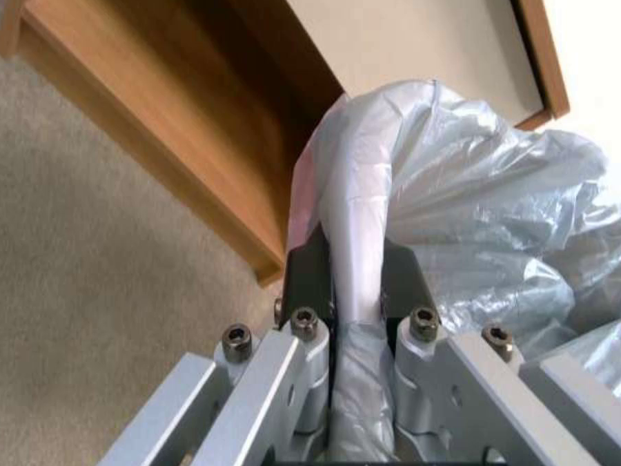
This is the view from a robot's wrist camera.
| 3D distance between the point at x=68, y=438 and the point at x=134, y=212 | 19.8 centimeters |
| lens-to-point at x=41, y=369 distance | 31.6 centimeters |
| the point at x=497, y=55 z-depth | 28.2 centimeters |
